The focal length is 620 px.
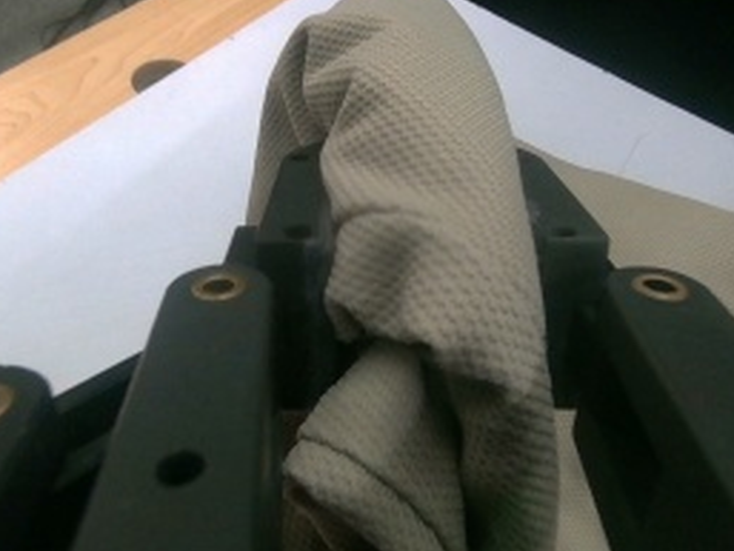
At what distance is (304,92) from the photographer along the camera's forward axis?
106 mm

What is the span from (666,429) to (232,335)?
46 mm

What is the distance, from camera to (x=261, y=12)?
1.743ft

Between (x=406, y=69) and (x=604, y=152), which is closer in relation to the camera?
(x=406, y=69)

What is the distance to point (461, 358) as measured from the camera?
0.248 ft

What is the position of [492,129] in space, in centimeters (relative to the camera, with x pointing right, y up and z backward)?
(1.9, 2.2, -9.2)

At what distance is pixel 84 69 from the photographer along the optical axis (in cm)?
45.4

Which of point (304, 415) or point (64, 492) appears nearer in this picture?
point (64, 492)

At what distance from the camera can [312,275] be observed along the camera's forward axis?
0.085m

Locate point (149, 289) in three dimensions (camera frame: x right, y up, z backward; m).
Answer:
(-0.116, -0.007, -0.330)

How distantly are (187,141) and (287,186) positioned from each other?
0.326 meters

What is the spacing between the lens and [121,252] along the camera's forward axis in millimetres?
340

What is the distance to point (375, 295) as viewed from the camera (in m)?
0.084

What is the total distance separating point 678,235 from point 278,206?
112 mm

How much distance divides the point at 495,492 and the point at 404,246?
0.114 feet

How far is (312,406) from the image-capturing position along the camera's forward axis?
0.296 feet

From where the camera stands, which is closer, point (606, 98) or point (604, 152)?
point (604, 152)

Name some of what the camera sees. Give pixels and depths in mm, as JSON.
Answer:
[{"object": "cloth", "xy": [429, 241], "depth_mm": 79}]
